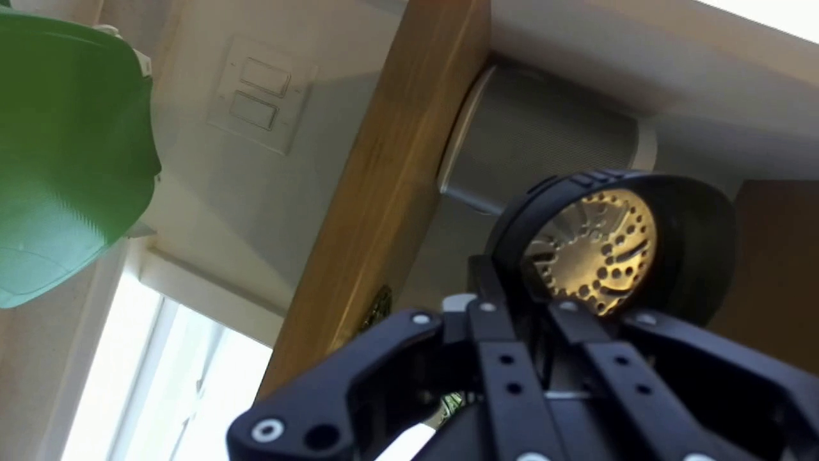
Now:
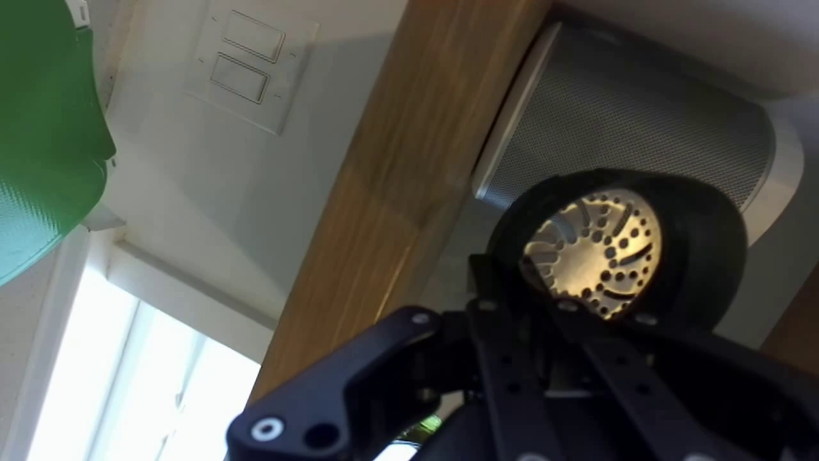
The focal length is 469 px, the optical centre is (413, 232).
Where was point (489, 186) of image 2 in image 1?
[448, 183]
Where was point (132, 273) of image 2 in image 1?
[162, 274]
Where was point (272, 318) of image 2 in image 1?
[283, 308]
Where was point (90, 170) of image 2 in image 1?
[141, 185]
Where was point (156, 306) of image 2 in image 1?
[180, 301]
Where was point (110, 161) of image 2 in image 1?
[156, 177]
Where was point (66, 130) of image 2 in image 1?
[129, 152]
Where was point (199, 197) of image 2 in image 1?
[220, 208]
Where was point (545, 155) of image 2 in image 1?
[486, 158]
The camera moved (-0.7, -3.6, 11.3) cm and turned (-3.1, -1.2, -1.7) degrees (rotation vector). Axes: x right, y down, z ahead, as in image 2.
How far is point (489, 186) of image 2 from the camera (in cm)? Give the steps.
In image 1: (448, 183)
Lens distortion: small
With the camera's turn undone = (448, 183) rotated by (3.1, 1.2, 1.7) degrees = (460, 158)
Parallax in x = 460 − 489 = -29 px
Pixels from centre = 460 − 413 = 47 px
Depth = (focal length × move right − pixels from centre × move ahead) ÷ parallax = (469 × (-0.7) − 47 × 11.3) ÷ (-29) = (-328.3 − 531.1) ÷ (-29) = -859.4 ÷ (-29) = 29.6 cm
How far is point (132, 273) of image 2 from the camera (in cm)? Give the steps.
In image 1: (162, 274)
Lens distortion: small
With the camera's turn undone = (162, 274) rotated by (3.1, 1.2, 1.7) degrees = (174, 241)
Parallax in x = 174 − 132 = 42 px
Pixels from centre = 174 − 413 = -239 px
Depth = (focal length × move right − pixels from centre × move ahead) ÷ parallax = (469 × (-0.7) − (-239) × 11.3) ÷ 42 = (-328.3 − (-2700.7)) ÷ 42 = 2372.4 ÷ 42 = 56.5 cm
